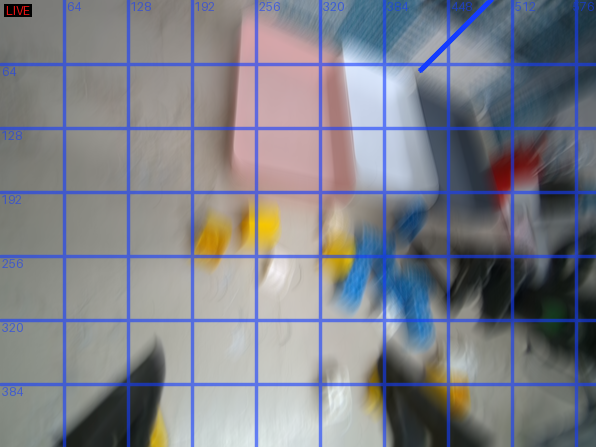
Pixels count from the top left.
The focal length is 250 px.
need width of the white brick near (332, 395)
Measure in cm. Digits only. 3.7
